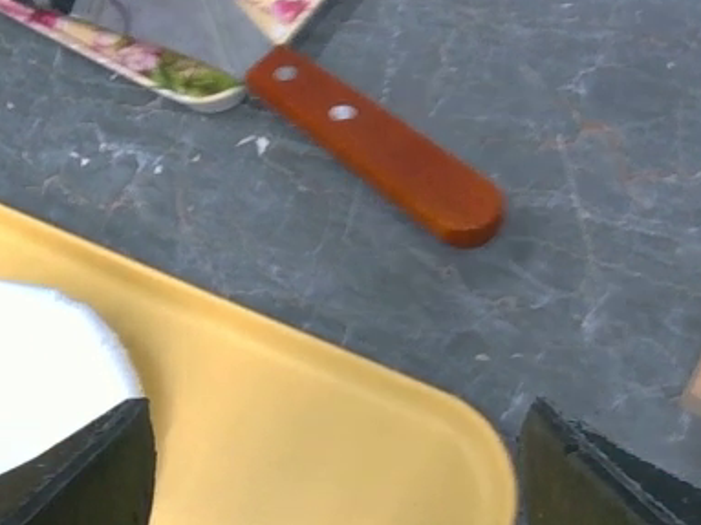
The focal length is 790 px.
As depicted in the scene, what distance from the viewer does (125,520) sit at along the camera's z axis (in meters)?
0.124

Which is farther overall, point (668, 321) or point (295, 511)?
point (668, 321)

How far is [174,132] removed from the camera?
0.326 m

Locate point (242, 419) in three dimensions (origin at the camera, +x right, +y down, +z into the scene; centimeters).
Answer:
(-3.7, 5.4, 26.5)

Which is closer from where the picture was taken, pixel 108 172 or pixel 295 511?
pixel 295 511

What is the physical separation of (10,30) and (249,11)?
110 millimetres

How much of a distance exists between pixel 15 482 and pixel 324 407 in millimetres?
171

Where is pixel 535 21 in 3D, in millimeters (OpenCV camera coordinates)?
(77, -100, 338)

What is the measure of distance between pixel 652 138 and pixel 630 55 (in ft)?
0.132

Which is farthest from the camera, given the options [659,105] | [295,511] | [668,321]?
[659,105]

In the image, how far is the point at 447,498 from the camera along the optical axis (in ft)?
0.812

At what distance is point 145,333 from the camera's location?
0.283 meters

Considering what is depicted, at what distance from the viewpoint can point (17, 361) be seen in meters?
0.259

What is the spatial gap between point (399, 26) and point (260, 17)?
0.192ft

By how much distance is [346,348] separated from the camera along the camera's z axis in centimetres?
27.8

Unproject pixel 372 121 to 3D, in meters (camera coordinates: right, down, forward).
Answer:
(0.008, -0.049, 0.284)

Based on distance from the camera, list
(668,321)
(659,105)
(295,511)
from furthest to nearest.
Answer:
(659,105), (668,321), (295,511)

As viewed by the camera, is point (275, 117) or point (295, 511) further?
point (275, 117)

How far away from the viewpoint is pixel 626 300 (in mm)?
279

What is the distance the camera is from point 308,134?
295 mm

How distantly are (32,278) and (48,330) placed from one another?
0.155 feet

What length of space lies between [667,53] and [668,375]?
13.7cm

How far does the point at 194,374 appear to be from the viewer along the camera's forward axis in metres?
0.274
